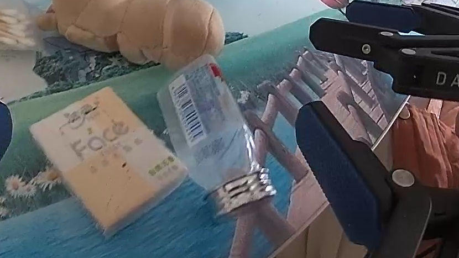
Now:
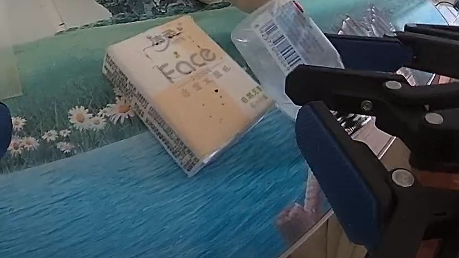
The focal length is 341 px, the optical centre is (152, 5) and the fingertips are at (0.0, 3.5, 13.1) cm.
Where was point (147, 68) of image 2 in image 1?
[61, 146]
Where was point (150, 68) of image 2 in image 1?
[63, 146]
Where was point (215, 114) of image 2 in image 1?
[121, 189]
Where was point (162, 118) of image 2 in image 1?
[73, 191]
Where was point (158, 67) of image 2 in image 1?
[71, 145]
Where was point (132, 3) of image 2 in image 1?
[68, 71]
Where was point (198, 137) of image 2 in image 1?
[103, 211]
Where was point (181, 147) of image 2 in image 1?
[91, 216]
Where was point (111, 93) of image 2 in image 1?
[42, 162]
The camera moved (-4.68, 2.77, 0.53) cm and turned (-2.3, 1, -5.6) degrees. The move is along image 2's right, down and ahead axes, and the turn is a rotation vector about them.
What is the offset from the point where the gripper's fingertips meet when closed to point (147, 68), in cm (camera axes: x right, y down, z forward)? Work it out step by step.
Same point in image 1: (61, 146)
Lens distortion: too large to triangulate
Estimated depth ≈ 13.6 cm
Right of the camera = (x − centre x) × depth / focal length = (147 − 152) × 13.6 / 341 = -0.2 cm
Down from the camera = (y − centre y) × depth / focal length = (68 − 5) × 13.6 / 341 = 2.5 cm
Offset = (right, down, depth) − fingertips = (-0.2, 2.5, 13.6) − (0.0, 3.5, 13.1) = (-0.2, -1.0, 0.5) cm
Would the fingertips close on that exact spot? maybe
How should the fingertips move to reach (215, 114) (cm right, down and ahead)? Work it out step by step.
Same point in image 1: (121, 189)
Lens distortion: significant, but it mostly cancels in the depth
Corrected for the turn = (121, 189) rotated by (2.3, -1, 5.6) degrees = (99, 168)
Parallax in x = 99 − 215 = -116 px
Pixels from centre = 99 − 152 = -53 px
Depth = (focal length × move right − pixels from centre × move ahead) / parallax = (341 × (-4.68) − (-53) × 0.53) / (-116) = (-1595.88 − (-28.09)) / (-116) = -1567.79 / (-116) = 13.5 cm
Right of the camera ≈ 2.6 cm
Down from the camera ≈ 4.5 cm
Offset = (right, down, depth) − fingertips = (2.6, 4.5, 13.5) − (0.0, 3.5, 13.1) = (2.6, 1.0, 0.4) cm
Would the fingertips close on that exact spot? maybe
